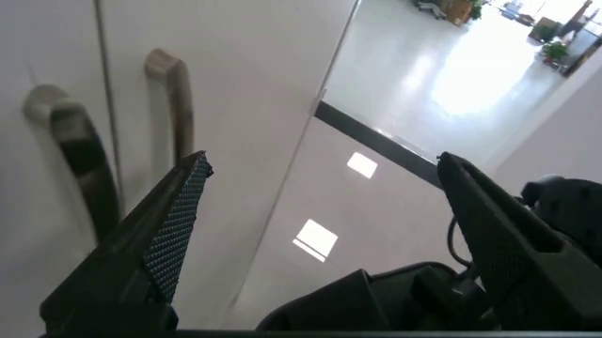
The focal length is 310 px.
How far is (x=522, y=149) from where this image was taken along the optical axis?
128.1cm

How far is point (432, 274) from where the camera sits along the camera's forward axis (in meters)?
0.28

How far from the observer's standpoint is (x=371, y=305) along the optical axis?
0.818ft

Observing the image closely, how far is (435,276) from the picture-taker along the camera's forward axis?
28.3 centimetres

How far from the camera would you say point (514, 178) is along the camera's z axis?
1.34 meters

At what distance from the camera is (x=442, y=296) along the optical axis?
0.872 ft

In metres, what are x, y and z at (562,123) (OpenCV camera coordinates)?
(1.008, -0.190, 1.165)

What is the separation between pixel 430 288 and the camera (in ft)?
0.91

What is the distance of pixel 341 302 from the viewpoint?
26.5cm

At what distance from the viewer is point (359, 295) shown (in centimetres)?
25.6
